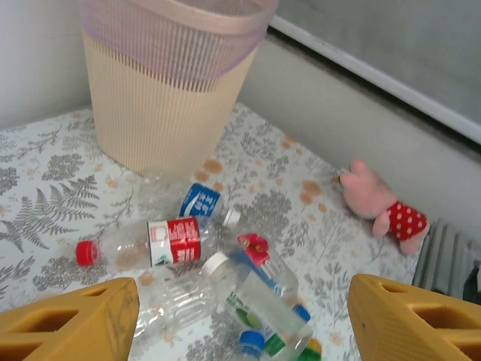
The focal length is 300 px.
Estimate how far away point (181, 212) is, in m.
0.45
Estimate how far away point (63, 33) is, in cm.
53.0
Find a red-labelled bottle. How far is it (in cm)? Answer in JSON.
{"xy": [161, 242], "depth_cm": 38.0}
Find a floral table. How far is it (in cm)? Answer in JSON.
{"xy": [45, 189], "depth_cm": 45.2}
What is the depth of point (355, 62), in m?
0.69
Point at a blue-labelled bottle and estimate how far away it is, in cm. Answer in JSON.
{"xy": [199, 204], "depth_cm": 44.7}
